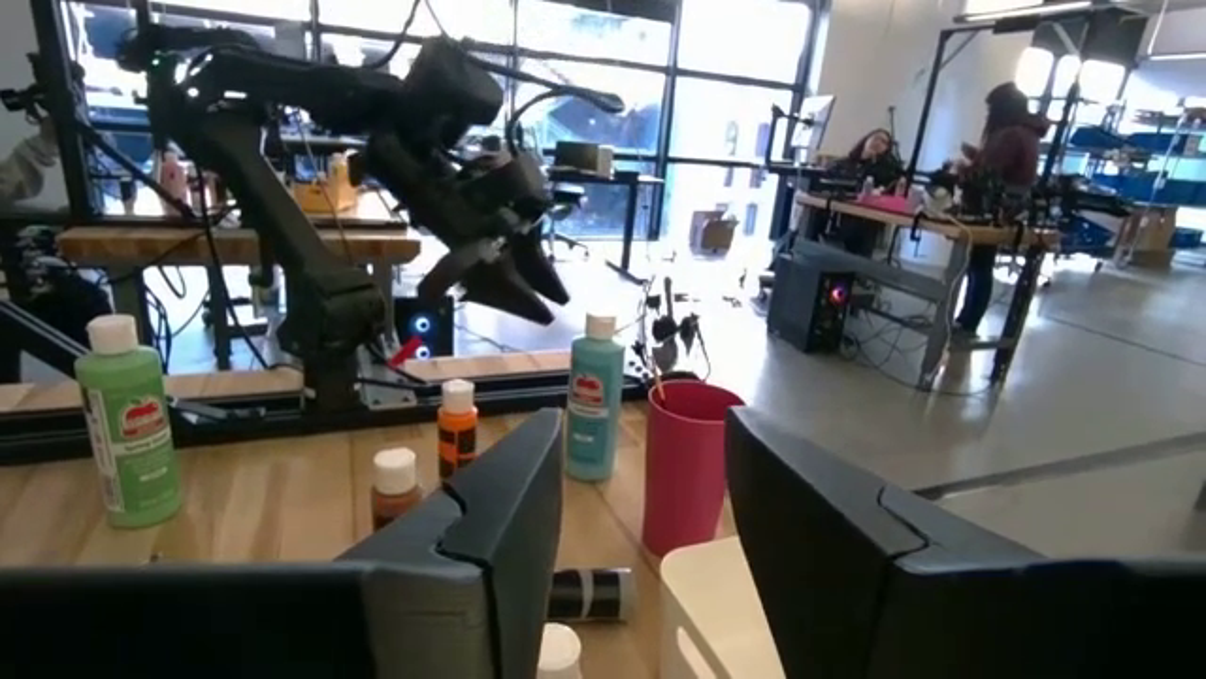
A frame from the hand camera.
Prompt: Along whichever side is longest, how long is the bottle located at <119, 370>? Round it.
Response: 16 cm.

